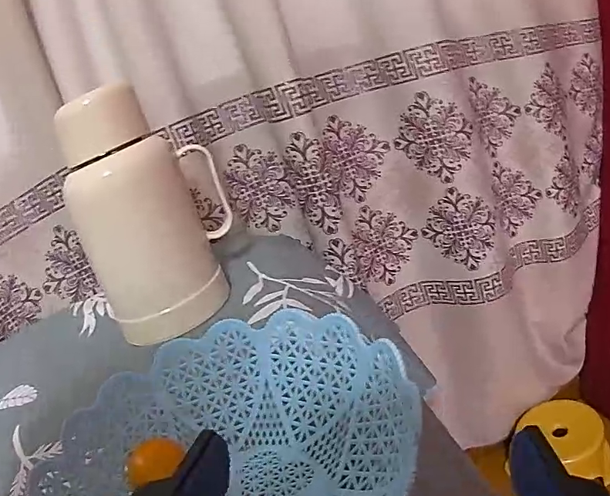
Question: Find the depth of the point at (530,267). Answer in centimetres. Leave out the unit.
Answer: 83.7

Question: Distance of the blue basket at pixel (296,409) from the lens in centimetres? Leave out the unit.
Answer: 25.9

Question: For this image, determine the depth of the point at (335,466). Answer in centimetres. Leave out the unit.
Answer: 22.1

Question: Along the viewing direction, how far away is the point at (571,210) in centimetres? Leave out the unit.
Answer: 81.8

Question: How far apart, point to point, are the point at (530,267) and the blue basket at pixel (296,409) in centimetres? Leave out the unit.
Answer: 72.7

Question: depth from camera for the point at (134,316)
Answer in centimetres. Leave out the unit.
Answer: 43.8

Question: Depth of the point at (594,221) from the viewer in centimetres? Leave out the unit.
Answer: 86.9

